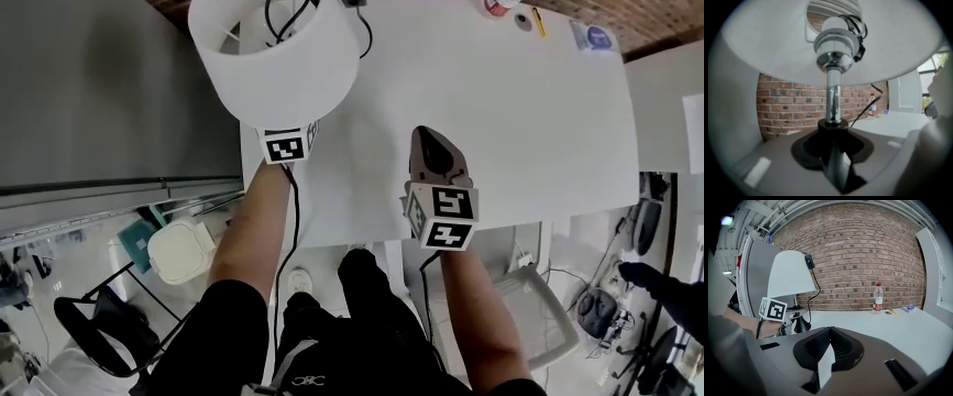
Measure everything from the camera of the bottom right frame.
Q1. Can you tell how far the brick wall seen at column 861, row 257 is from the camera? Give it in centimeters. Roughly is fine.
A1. Close to 47 cm.

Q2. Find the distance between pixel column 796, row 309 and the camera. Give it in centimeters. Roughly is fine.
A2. Maybe 24 cm.

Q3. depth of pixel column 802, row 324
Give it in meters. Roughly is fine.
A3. I'd say 0.27 m.

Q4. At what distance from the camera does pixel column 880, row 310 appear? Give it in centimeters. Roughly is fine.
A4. I'd estimate 34 cm.

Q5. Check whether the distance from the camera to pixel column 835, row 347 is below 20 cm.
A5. yes

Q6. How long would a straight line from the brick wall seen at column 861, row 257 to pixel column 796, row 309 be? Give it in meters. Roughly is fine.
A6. About 0.68 m, straight-line.

